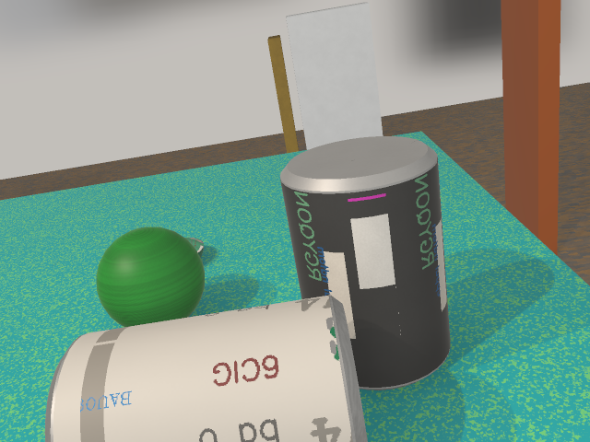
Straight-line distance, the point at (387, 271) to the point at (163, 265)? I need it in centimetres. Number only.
14.3
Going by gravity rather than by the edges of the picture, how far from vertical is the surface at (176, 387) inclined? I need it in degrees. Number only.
54
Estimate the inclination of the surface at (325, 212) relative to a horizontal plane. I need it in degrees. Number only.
90
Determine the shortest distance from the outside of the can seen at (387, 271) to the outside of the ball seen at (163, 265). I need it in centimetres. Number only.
7.6
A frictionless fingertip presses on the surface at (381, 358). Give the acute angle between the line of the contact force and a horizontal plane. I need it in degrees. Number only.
0
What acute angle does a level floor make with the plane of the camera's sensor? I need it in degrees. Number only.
69
